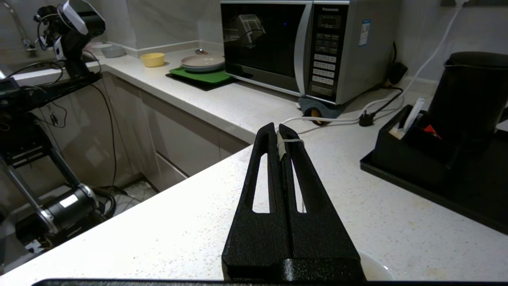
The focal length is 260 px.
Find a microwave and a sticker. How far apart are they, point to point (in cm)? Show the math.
Microwave: pixel (307, 48), depth ≈ 68.5 cm
Sticker: pixel (366, 23), depth ≈ 65.6 cm
Gap in the image plane ≈ 15.4 cm
Depth gap = 68.5 - 65.6 = 2.9 cm
Straight-line distance = √(gap in the image plane² + depth gap²) = √(15.4² + 2.9²) = 15.7 cm
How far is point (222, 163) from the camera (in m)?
0.54
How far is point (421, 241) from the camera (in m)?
0.37
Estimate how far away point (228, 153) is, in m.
0.82
